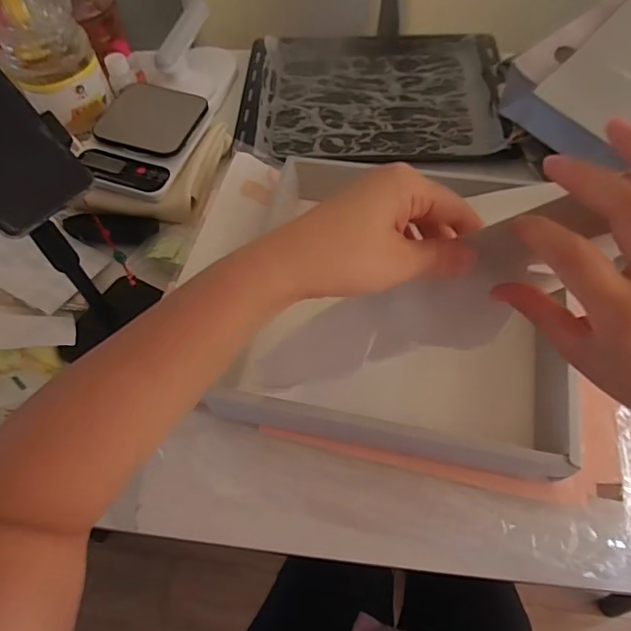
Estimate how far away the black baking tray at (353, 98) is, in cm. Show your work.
Endpoints: (240, 101), (496, 98)
Real size ≈ 39.5 cm
Size in the image = √((496 − 240)² + (101 − 98)²) = 256 px
Focal length ≈ 480 px
Depth = focal length × real size / size in the image = 480 × 39.5 / 256 = 74.1 cm
